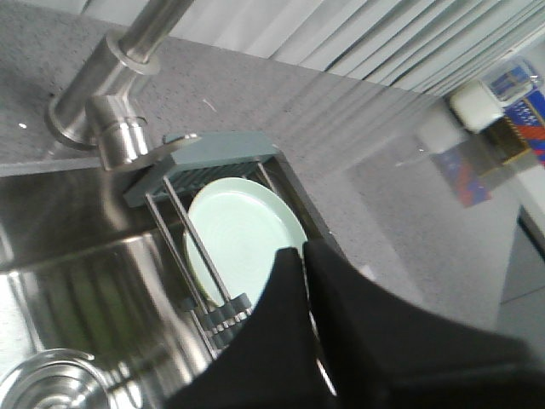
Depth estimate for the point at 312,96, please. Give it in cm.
82.7 cm
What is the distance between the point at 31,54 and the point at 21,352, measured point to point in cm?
28.4 cm
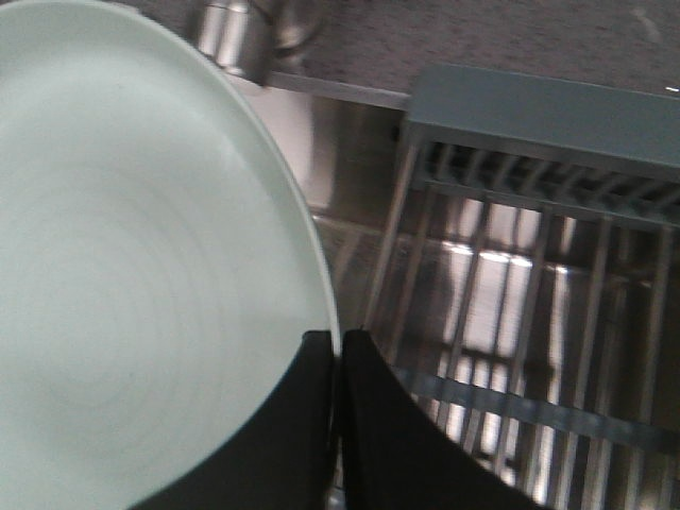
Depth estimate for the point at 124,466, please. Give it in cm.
15.2 cm
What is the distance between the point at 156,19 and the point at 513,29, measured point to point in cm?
19.8 cm
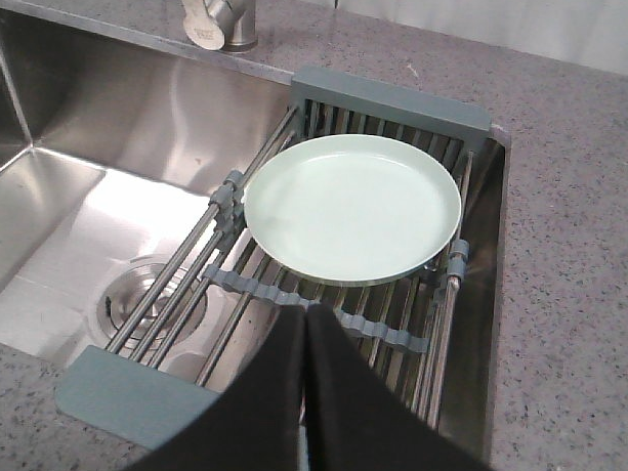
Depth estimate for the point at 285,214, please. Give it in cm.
42.8 cm
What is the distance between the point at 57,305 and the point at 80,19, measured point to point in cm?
29.2 cm
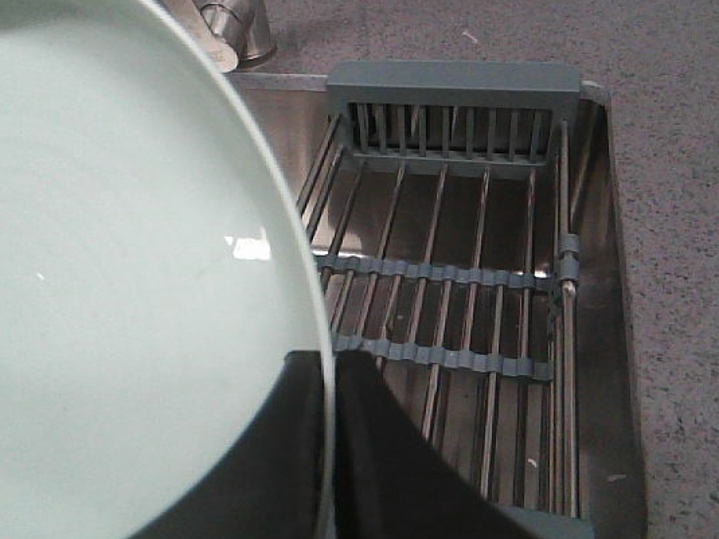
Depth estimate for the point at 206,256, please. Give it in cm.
14.2 cm
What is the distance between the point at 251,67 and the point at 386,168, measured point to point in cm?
14.4 cm
